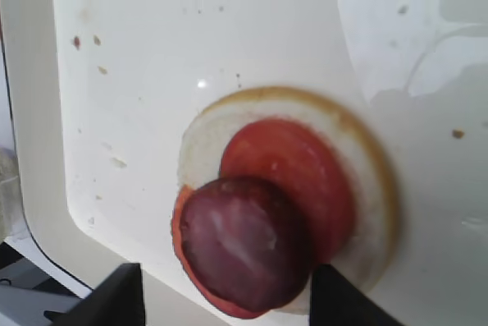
the tomato slice at pixel (275, 149) separation from fingertips = 5 centimetres
measured fingertip distance to the crumb at pixel (458, 133) = 9 centimetres
